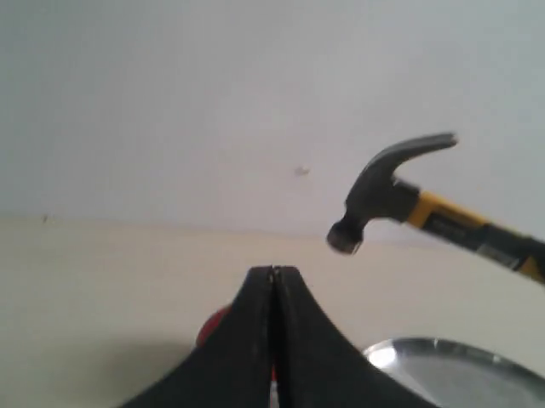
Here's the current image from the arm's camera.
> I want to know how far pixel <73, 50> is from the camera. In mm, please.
It's roughly 566 mm from the lens.
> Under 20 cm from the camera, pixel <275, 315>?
yes
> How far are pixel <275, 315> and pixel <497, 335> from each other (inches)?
21.9 in or so.
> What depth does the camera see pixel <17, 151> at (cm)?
It's roughly 61.5 cm from the lens.
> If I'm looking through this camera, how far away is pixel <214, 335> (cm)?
Around 8.0 cm.
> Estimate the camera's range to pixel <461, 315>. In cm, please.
Somewhere near 57.5 cm.
